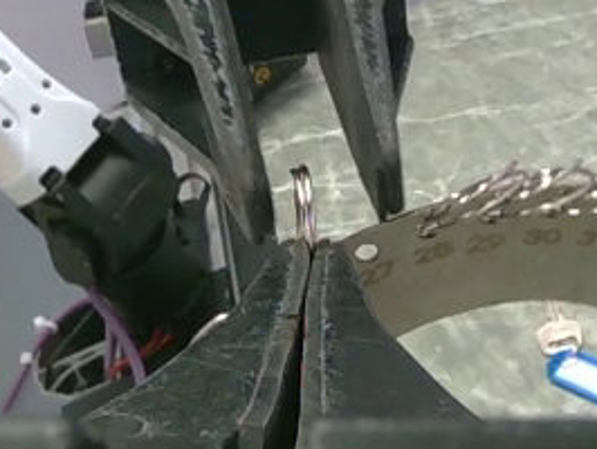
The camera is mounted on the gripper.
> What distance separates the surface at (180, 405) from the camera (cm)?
Somewhere near 8.3 centimetres.
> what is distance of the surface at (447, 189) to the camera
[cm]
Looks like 61.5 centimetres.
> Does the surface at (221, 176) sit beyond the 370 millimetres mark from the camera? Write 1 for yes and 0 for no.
0
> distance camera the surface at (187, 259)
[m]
Roughly 0.605 metres from the viewpoint.
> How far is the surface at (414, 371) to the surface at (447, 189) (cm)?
It's about 53.4 centimetres.
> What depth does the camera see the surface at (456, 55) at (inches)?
The depth is 28.3 inches.
